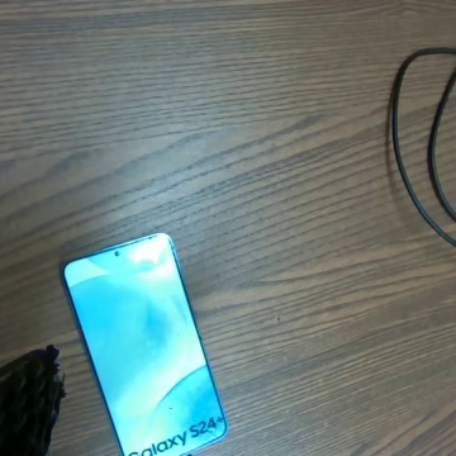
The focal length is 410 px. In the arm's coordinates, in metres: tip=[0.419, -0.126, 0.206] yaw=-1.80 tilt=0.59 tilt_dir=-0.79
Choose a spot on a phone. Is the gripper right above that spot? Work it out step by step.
Phone: pixel (124, 284)
Spot straight below the gripper: (155, 286)
Gap right in the image ≈ -0.021 m
Gap up in the image ≈ 0.001 m
Image right, in the arm's axes = (cos(yaw), sin(yaw)) = (cos(-1.80), sin(-1.80)) = (-0.227, -0.974)
Image up, in the arm's axes = (-sin(yaw), cos(yaw)) = (0.974, -0.227)
Move = gap right × image right + gap up × image up = -0.021 × (-0.227, -0.974) + 0.001 × (0.974, -0.227) = (0.006, 0.020) m
Goal = tip + move = (0.419, -0.126) + (0.006, 0.020) = (0.425, -0.106) m
Length of the move = √(0.006² + 0.020²) = 0.021 m
Lined up (within 0.02 m)? 0.021 ≥ 0.02, so no
